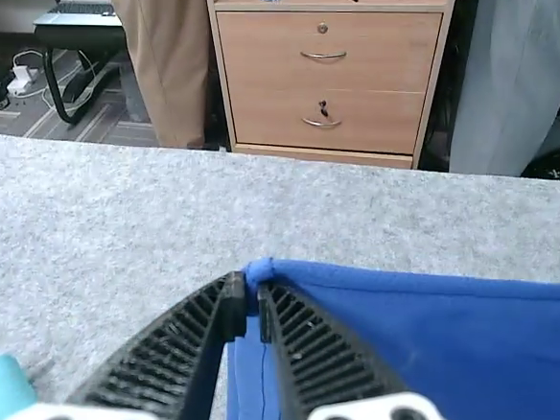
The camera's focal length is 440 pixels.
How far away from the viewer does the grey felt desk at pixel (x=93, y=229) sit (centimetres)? 35.5 centimetres
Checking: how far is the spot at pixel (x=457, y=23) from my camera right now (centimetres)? 97.8 centimetres
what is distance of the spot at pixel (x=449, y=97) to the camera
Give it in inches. 43.4 inches
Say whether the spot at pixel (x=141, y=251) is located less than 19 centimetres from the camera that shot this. no
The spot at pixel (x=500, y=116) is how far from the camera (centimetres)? 91.7 centimetres
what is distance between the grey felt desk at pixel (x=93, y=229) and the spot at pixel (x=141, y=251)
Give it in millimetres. 52 millimetres
